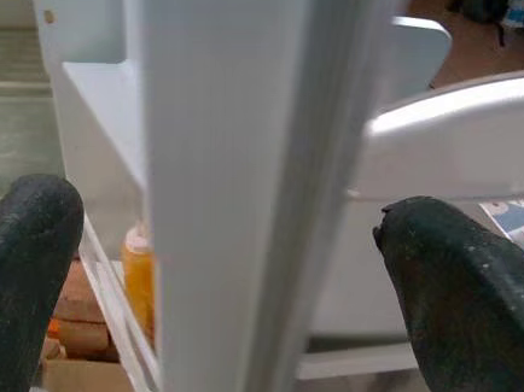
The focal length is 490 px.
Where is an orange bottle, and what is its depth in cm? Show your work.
Location: (138, 253)
Edge pixels: (138, 222), (138, 322)
Apparent span = 322 − 222 = 100 px
Real span ≈ 11.5 cm
Distance = focal length × real span / apparent span = 490 × 11.5 / 100 = 56.4 cm
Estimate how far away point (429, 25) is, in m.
0.672
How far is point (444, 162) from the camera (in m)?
0.304
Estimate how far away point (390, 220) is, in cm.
9.8
